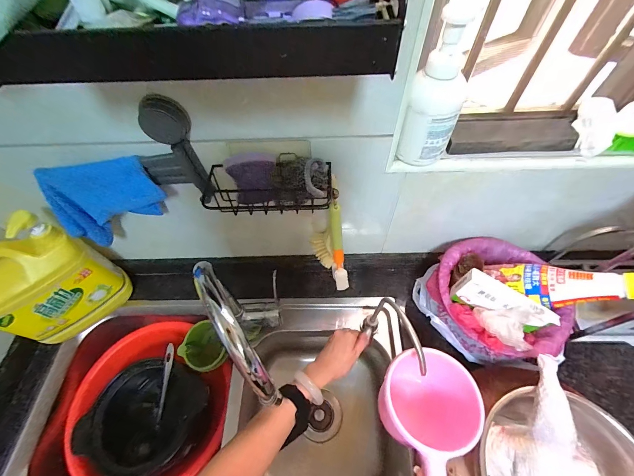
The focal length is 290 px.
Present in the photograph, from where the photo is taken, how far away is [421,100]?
15.18 inches

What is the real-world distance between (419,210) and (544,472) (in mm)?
486

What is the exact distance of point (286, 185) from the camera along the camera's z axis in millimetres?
446

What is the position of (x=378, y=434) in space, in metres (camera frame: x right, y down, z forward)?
(0.138, 0.439, 0.654)

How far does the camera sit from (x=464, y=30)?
1.087 ft

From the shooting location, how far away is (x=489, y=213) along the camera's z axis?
0.664m

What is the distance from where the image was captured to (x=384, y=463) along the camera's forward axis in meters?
0.623

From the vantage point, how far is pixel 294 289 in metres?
0.682

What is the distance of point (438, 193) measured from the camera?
2.161 feet

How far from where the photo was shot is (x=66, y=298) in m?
0.558

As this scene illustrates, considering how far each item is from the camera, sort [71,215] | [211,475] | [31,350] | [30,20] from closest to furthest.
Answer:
[30,20]
[211,475]
[71,215]
[31,350]

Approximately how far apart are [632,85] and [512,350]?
1.536 feet

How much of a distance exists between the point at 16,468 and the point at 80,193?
21.23 inches

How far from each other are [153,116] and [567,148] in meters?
0.610

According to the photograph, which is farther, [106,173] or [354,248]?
[354,248]

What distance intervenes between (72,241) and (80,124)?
442 mm

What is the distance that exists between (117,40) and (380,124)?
0.999 feet

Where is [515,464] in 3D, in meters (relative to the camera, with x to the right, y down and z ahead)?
(0.295, 0.337, 0.435)

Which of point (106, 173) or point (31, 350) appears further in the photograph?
point (31, 350)

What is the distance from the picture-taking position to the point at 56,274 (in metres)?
0.515

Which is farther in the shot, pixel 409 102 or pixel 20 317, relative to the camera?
pixel 20 317

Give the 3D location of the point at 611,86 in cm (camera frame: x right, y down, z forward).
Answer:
(49.9, -25.7, 49.6)

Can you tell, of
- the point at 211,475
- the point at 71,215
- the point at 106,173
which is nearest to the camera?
the point at 211,475
